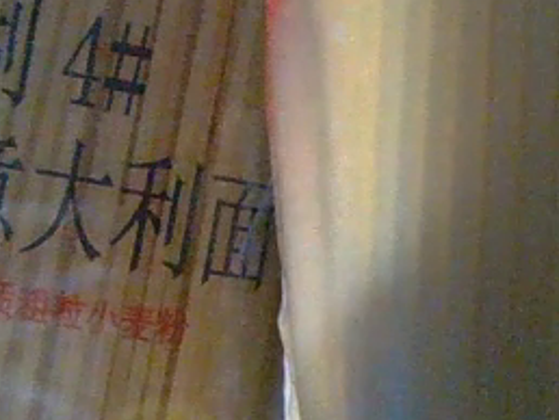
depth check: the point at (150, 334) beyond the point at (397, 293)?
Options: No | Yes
Yes
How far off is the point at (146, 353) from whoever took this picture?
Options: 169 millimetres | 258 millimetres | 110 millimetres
110 millimetres
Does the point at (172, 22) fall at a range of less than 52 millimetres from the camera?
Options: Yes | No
No
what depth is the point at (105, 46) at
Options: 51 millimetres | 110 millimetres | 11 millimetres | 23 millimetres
110 millimetres
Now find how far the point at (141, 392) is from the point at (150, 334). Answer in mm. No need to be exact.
7 millimetres
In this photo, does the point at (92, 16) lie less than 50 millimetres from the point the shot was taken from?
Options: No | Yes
No
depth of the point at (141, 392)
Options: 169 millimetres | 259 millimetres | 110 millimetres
110 millimetres
